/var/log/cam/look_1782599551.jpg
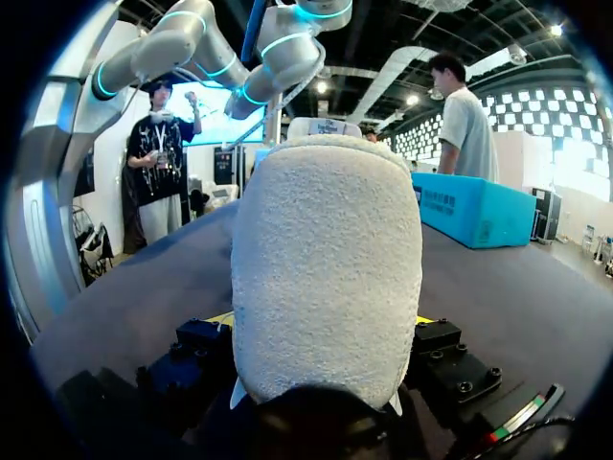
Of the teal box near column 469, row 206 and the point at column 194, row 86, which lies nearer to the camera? the teal box near column 469, row 206
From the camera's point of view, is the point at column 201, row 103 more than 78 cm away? yes
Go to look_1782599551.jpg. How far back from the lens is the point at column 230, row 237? 35.6 cm
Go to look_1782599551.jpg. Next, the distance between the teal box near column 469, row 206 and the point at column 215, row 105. 199.6 cm
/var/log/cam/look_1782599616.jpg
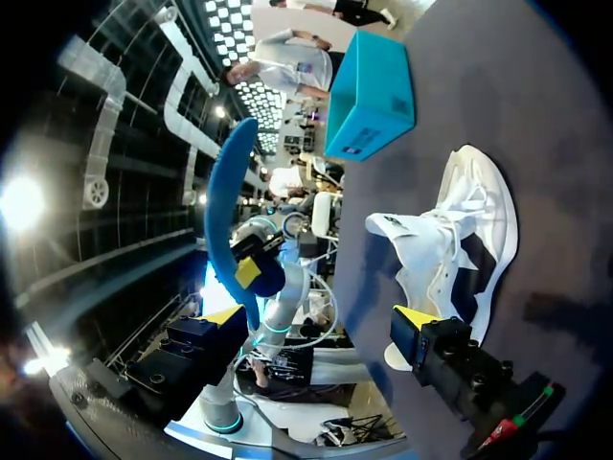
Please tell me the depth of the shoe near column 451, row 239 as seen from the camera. 16.3 cm
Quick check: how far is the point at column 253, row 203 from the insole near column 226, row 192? 706.9 cm
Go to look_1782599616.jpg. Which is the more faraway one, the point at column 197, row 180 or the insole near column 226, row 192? the point at column 197, row 180
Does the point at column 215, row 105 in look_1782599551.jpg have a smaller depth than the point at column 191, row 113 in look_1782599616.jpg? yes
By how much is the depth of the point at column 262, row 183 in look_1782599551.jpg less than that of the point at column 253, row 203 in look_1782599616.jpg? 672.6 cm
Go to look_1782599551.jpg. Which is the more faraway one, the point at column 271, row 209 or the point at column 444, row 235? the point at column 444, row 235
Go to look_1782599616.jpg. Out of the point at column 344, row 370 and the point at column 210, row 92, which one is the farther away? the point at column 210, row 92
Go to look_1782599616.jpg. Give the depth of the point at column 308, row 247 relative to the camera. 275.2 cm
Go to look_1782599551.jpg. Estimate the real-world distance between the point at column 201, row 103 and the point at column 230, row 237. 181.5 cm
